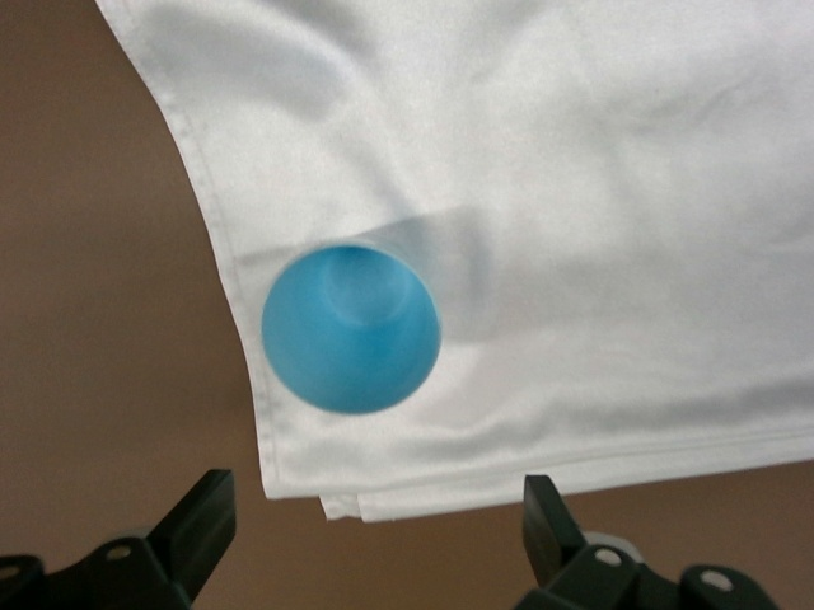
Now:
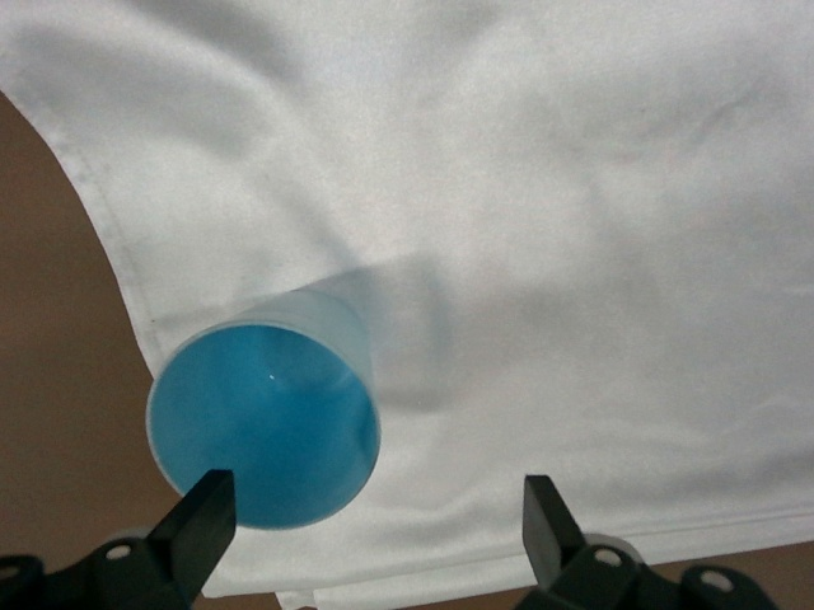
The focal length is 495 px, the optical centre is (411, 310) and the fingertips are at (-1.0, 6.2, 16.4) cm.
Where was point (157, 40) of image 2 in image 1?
[261, 18]
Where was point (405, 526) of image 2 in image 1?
[439, 442]
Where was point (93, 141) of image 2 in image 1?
[196, 102]
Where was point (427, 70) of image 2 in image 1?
[480, 51]
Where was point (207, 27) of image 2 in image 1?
[303, 8]
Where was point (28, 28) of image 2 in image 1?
[159, 6]
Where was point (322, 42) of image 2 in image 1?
[393, 24]
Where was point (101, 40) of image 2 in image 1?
[216, 17]
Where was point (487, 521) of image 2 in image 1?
[510, 440]
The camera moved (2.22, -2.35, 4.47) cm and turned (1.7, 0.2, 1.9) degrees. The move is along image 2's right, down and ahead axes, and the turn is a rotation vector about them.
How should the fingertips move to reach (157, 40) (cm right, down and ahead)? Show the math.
Same point in image 1: (261, 18)
Lens distortion: small
Without the rotation = (261, 18) rotated by (-1.7, -0.2, -1.9) degrees = (252, 42)
Shift in x = 252 - 157 = 95 px
Pixels from centre = 252 - 411 = -159 px
Depth = (focal length * move right - pixels from centre * move ahead) / shift = (495 * 2.22 - (-159) * 4.47) / 95 = (1098.9 - (-710.73)) / 95 = 1809.63 / 95 = 19.0 cm
Right of the camera: about -9.8 cm
Down from the camera: about -10.5 cm
Offset = (right, down, depth) - fingertips = (-9.8, -10.5, 19.0) - (-1.0, 6.2, 16.4) = (-8.8, -16.7, 2.6) cm
Would closing now pinch that exact spot? no
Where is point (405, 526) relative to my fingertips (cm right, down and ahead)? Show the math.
Same point in image 1: (439, 442)
Lens distortion: small
Without the rotation = (439, 442) rotated by (-1.7, -0.2, -1.9) degrees = (442, 457)
Shift in y = 457 - 526 = -69 px
Pixels from centre = 457 - 310 = 147 px
Depth = (focal length * move down - pixels from centre * move ahead) / shift = (495 * (-2.35) - 147 * 4.47) / (-69) = (-1163.25 - 657.09) / (-69) = -1820.34 / (-69) = 26.4 cm
Right of the camera = (x - centre x) * depth / focal length = (405 - 411) * 26.4 / 495 = -0.3 cm
Down from the camera = (y - centre y) * depth / focal length = (526 - 310) * 26.4 / 495 = 11.5 cm
Offset = (right, down, depth) - fingertips = (-0.3, 11.5, 26.4) - (-1.0, 6.2, 16.4) = (0.7, 5.3, 10.0) cm
Would closing now pinch that exact spot? no
